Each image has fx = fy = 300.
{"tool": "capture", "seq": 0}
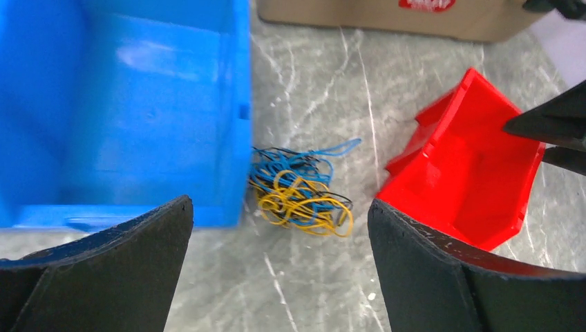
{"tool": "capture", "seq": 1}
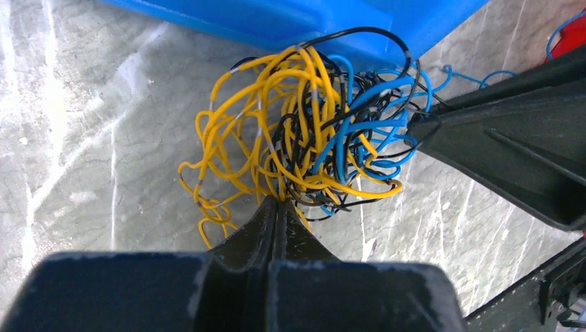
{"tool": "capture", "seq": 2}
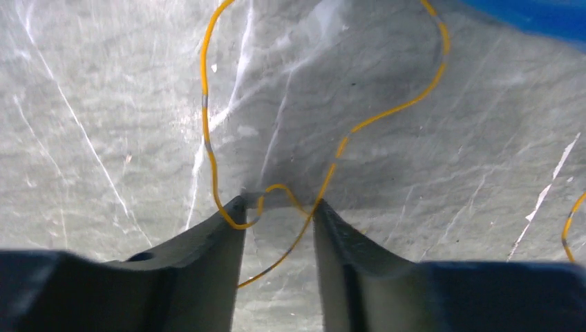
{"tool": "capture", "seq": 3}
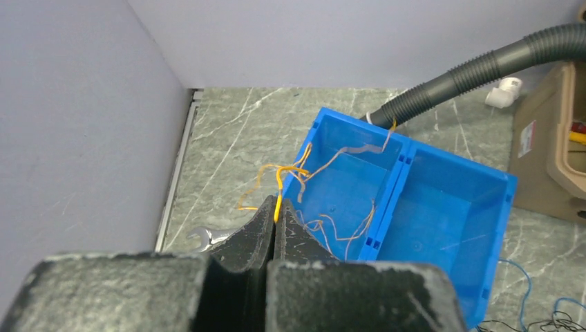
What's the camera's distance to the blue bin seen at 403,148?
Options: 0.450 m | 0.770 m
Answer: 0.450 m
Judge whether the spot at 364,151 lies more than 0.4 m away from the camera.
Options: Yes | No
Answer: Yes
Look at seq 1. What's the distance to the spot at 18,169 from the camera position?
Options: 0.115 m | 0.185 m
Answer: 0.115 m
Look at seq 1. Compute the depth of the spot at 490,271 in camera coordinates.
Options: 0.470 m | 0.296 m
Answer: 0.296 m
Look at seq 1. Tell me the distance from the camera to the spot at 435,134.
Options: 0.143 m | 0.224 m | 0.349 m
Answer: 0.143 m
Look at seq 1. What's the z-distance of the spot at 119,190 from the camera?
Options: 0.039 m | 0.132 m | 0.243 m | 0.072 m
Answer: 0.132 m
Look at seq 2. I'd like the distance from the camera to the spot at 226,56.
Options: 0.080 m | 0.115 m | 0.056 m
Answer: 0.115 m
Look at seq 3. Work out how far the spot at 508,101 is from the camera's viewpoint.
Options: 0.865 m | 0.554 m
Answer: 0.554 m
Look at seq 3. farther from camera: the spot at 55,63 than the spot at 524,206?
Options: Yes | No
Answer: No
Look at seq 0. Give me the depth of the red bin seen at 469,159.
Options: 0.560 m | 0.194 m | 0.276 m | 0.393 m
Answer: 0.393 m
